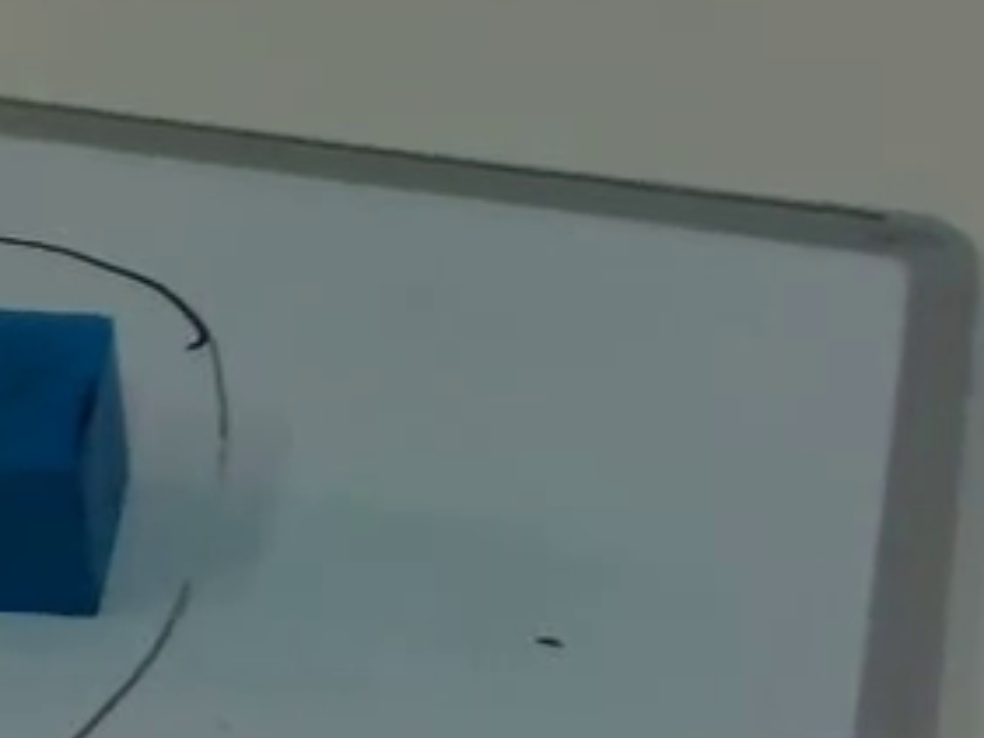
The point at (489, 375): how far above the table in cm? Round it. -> 0 cm
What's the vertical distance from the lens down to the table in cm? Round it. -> 37 cm
